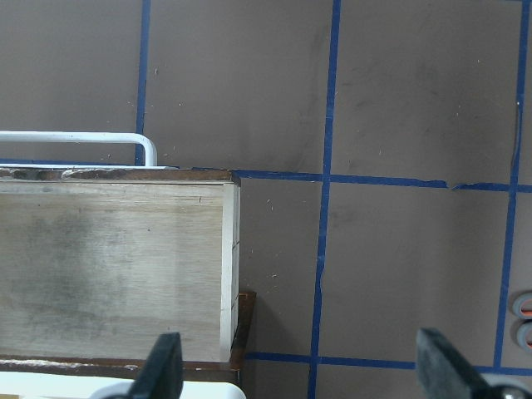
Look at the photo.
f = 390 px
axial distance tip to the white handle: 21.0 centimeters
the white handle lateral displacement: left 15.0 centimeters
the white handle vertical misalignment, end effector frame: up 9.4 centimeters
